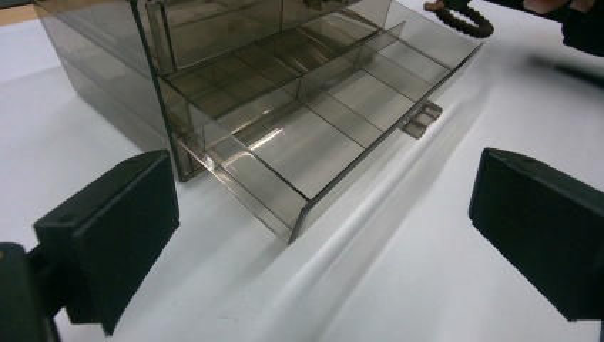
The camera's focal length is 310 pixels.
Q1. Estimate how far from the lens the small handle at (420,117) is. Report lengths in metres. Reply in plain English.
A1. From the viewpoint of this photo, the small handle at (420,117) is 0.188 m away.

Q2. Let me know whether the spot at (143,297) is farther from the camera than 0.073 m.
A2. yes

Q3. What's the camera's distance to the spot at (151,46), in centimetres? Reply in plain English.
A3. The spot at (151,46) appears at a camera distance of 12.8 cm.

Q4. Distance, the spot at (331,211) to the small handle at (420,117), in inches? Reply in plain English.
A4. The estimated distance from the small handle at (420,117) to the spot at (331,211) is 3.1 in.

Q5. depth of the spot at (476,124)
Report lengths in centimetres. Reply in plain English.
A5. The z-distance from the camera to the spot at (476,124) is 26.5 cm.

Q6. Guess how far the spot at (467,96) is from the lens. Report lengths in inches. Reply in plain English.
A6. The spot at (467,96) lies at roughly 11.7 in from the camera.

